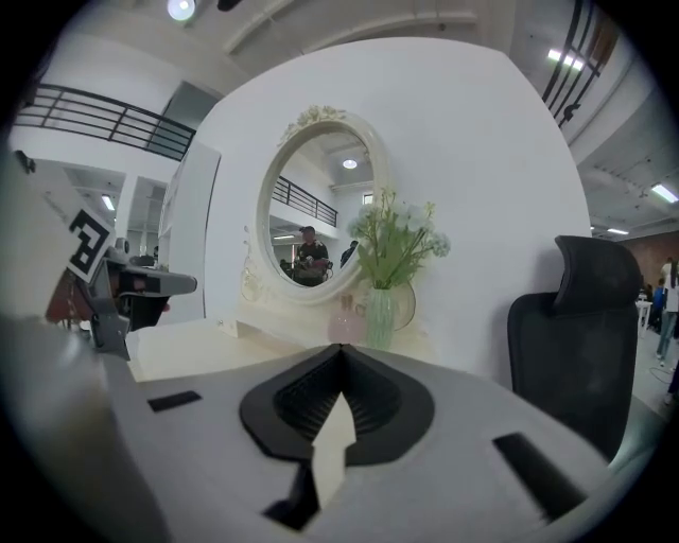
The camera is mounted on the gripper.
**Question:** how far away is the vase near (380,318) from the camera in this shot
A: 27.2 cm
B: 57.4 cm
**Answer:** A

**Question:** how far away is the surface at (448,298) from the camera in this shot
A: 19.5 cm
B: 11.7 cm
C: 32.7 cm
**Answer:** C

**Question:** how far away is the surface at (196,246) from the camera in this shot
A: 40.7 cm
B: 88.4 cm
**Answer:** B

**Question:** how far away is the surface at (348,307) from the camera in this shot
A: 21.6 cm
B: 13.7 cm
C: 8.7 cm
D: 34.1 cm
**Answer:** D

